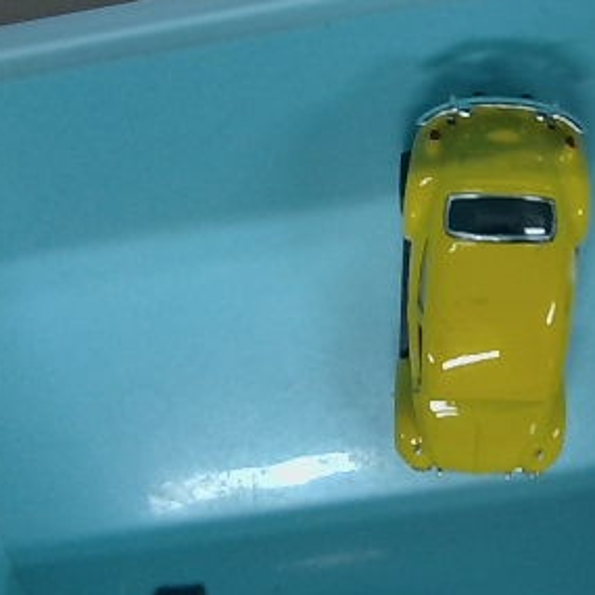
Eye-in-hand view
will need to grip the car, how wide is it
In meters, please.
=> roughly 0.042 metres
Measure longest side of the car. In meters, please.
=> About 0.099 metres, I think.
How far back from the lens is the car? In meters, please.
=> Approximately 0.226 metres.
